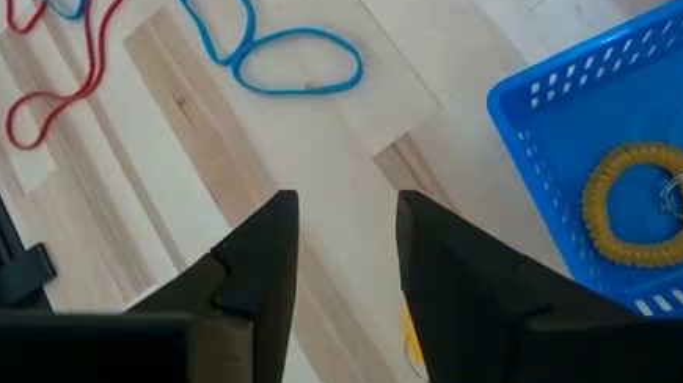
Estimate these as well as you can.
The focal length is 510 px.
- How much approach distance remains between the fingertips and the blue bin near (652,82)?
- It's 12 cm.
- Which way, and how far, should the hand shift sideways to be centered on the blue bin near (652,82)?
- For the blue bin near (652,82): 14 cm right.
